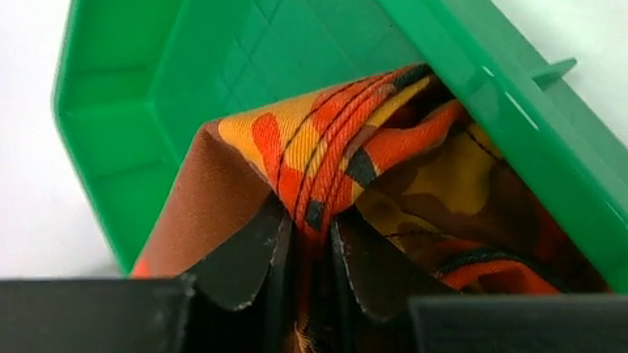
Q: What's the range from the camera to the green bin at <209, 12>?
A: It's about 11.1in away.
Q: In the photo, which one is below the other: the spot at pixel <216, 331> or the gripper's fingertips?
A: The spot at pixel <216, 331> appears below the gripper's fingertips in the photo.
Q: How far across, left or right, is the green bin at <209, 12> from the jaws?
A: Roughly 2.2in left for the green bin at <209, 12>.
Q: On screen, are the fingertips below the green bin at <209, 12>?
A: Yes.
